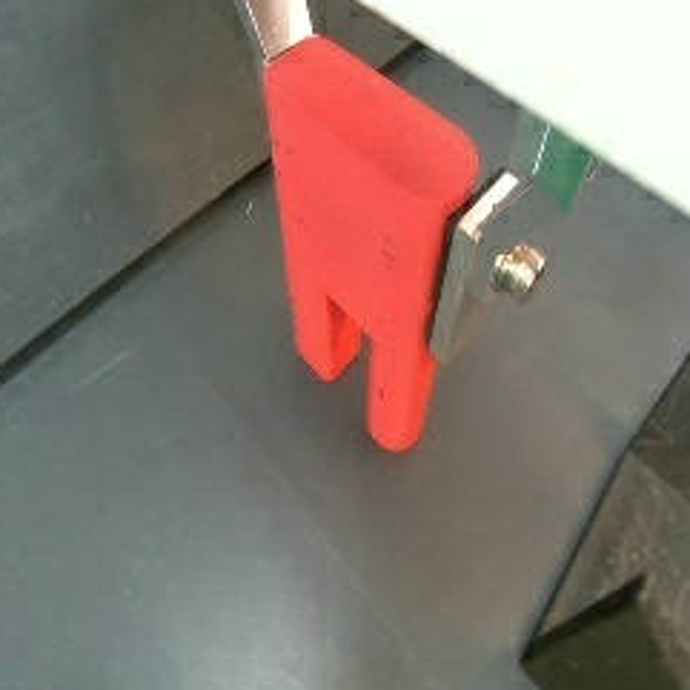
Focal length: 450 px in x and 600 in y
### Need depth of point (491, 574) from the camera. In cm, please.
16.3 centimeters.

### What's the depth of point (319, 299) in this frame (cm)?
16.9 centimeters.

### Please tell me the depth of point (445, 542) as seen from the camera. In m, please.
0.168 meters.

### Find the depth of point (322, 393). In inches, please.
7.7 inches.

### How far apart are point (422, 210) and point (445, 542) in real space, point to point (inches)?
4.0 inches.

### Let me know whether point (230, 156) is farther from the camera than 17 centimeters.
Yes.

